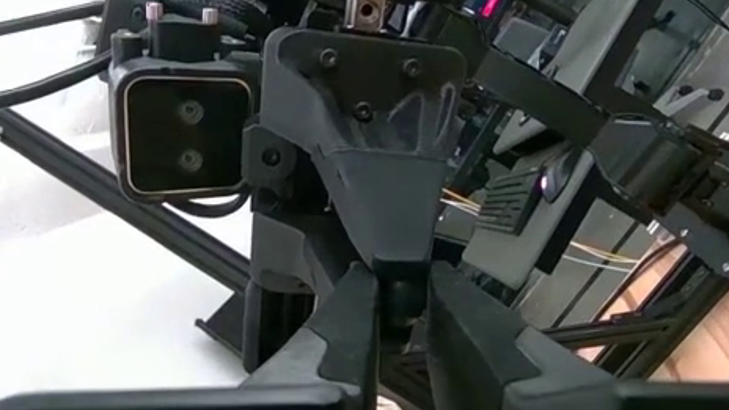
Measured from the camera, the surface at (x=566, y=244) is 94.6 cm away.
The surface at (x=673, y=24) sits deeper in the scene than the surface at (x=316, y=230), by 305.0 cm.
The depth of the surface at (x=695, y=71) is 283.6 cm.
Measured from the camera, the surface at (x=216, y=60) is 18.7 cm away.
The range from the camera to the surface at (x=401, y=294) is 10.5 cm.
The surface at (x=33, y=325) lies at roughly 276.9 cm from the camera.
